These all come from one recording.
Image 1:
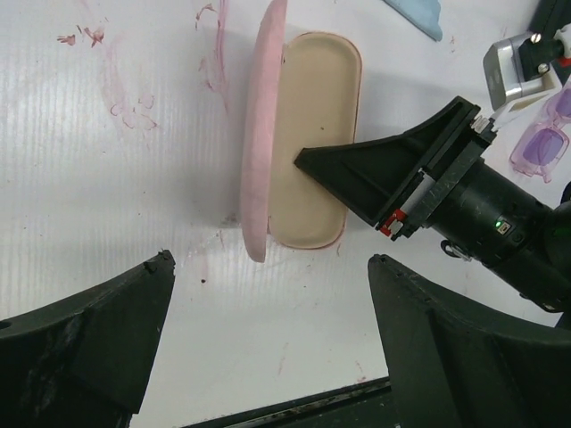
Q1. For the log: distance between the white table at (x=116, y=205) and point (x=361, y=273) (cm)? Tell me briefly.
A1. Estimated: 22.4 centimetres.

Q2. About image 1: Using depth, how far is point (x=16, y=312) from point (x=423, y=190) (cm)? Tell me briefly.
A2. Roughly 26.9 centimetres in a straight line.

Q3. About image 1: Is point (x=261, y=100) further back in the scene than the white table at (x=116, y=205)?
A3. no

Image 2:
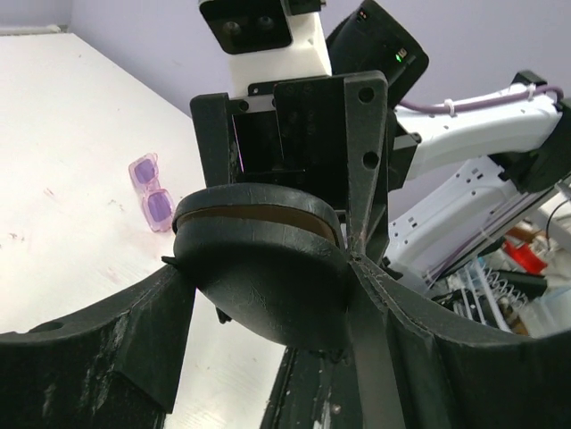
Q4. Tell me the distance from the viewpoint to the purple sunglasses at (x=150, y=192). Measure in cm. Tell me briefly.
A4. Depth: 53.7 centimetres.

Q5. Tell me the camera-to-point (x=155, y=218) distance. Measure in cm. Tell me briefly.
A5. The camera is 51.8 centimetres from point (x=155, y=218).

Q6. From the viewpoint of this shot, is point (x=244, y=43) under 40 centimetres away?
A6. yes

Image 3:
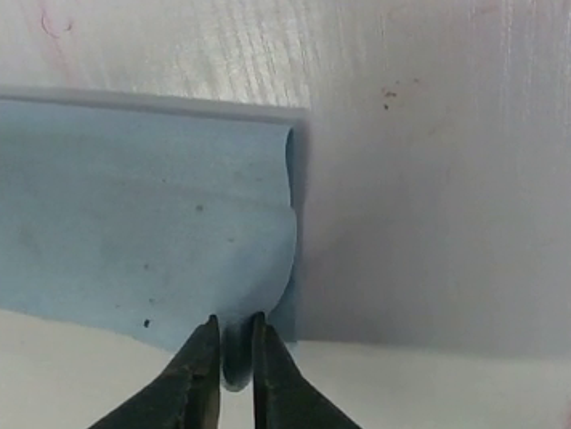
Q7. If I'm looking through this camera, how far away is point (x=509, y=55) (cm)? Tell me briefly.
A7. It's 10.2 centimetres away.

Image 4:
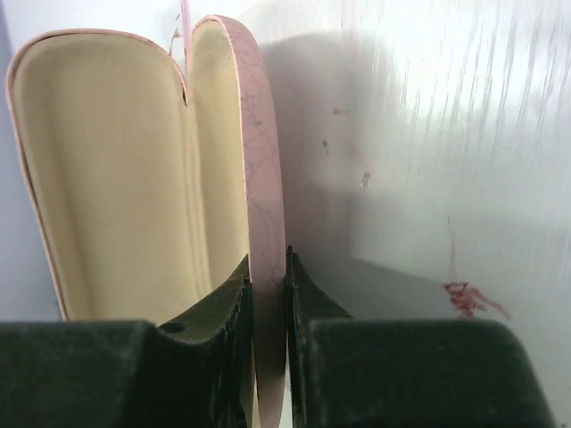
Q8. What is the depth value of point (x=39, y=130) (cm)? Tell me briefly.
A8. Roughly 14.1 centimetres.

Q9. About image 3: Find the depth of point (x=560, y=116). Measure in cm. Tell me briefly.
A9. 10.5 centimetres or so.

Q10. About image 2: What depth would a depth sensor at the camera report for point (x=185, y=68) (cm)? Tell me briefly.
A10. Roughly 77.0 centimetres.

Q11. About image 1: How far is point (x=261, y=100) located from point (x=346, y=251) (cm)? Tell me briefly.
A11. roughly 18.4 centimetres

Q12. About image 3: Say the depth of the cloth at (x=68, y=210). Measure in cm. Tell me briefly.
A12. Estimated at 15.0 centimetres.

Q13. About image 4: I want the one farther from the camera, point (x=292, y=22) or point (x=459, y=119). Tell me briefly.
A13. Point (x=292, y=22), by depth.

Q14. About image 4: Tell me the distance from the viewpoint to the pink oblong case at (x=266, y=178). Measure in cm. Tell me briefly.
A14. The depth is 9.9 centimetres.

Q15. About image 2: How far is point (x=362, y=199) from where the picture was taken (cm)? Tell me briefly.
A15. 17.5 centimetres.

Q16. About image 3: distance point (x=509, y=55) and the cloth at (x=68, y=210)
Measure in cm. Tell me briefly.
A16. 10.2 centimetres or so.

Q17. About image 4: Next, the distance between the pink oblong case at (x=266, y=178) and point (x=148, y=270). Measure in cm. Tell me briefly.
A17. About 10.6 centimetres, straight-line.

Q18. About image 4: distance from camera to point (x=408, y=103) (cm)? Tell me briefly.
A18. Looks like 10.2 centimetres.

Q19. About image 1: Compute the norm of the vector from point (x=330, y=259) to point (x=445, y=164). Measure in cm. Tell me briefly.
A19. ~13.8 centimetres

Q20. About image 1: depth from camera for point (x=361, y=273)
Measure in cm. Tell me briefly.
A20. 34.0 centimetres, roughly.

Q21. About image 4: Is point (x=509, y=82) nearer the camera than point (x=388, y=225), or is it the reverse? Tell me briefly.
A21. Point (x=509, y=82) is nearer.

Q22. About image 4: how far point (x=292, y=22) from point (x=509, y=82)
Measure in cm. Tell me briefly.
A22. roughly 7.5 centimetres

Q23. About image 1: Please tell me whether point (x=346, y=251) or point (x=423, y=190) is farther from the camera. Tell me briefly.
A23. Point (x=346, y=251).

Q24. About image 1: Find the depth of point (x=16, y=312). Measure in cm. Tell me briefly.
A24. 21.6 centimetres or so.

